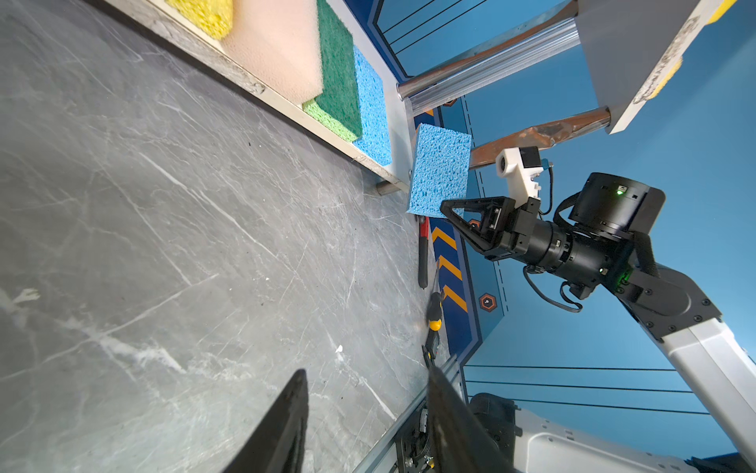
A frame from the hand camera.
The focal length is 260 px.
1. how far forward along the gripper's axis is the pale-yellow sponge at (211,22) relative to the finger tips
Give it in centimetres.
12.3cm.
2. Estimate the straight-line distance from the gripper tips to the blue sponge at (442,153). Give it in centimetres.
34.8cm.
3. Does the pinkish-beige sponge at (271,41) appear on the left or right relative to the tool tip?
Left.
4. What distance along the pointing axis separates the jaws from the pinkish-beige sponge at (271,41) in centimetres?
14.1cm.
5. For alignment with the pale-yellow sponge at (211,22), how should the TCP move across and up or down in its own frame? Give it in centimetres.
Left: 9.0cm / up: 12.0cm.
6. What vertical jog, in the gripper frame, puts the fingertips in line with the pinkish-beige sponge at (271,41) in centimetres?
Up: 11.4cm.
